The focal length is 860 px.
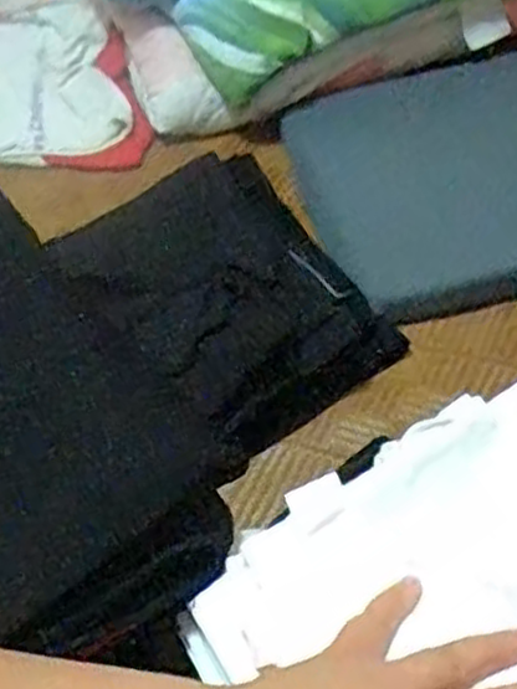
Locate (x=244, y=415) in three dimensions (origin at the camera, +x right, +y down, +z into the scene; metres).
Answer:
(-0.010, 0.050, 0.617)

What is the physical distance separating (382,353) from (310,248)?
0.097 metres

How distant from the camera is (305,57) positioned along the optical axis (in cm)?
76.3

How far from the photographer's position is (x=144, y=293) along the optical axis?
2.092 ft

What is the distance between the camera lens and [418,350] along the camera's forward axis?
67.8 centimetres

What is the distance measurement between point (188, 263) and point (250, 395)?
4.58 inches

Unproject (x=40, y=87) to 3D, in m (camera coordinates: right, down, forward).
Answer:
(-0.215, -0.254, 0.824)

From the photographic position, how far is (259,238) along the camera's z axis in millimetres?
658

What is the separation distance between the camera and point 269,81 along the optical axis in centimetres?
76.3

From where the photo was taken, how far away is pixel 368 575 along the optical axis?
427mm

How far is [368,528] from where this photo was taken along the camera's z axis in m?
0.432

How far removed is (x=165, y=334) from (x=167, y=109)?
0.287 metres

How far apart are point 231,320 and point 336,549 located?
228mm

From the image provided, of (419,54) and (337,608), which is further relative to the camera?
(419,54)

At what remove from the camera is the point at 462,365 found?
68.0cm

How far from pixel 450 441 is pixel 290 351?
0.665 ft

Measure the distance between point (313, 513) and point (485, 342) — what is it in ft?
1.002

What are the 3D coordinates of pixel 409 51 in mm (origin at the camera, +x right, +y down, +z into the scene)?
(144, -280, 801)

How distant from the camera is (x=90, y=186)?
0.776 metres
